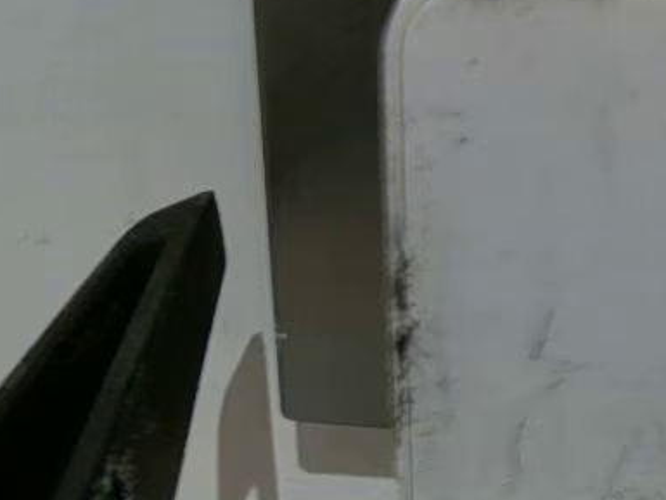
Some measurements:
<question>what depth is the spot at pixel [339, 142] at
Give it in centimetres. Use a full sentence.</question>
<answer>From where the picture was taken, the spot at pixel [339, 142] is about 13.2 centimetres away.</answer>
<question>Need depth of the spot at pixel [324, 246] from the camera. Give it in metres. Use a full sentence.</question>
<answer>Along the camera's viewing axis, the spot at pixel [324, 246] is 0.140 metres out.</answer>
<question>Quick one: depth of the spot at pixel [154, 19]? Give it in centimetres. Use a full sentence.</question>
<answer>The range from the camera to the spot at pixel [154, 19] is 14.0 centimetres.</answer>
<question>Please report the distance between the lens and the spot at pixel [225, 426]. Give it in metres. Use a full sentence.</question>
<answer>The spot at pixel [225, 426] has a depth from the camera of 0.172 metres.</answer>
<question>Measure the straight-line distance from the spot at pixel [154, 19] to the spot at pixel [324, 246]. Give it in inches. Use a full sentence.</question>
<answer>The spot at pixel [154, 19] and the spot at pixel [324, 246] are 1.3 inches apart.</answer>
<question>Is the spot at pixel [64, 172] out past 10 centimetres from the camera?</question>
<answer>Yes</answer>
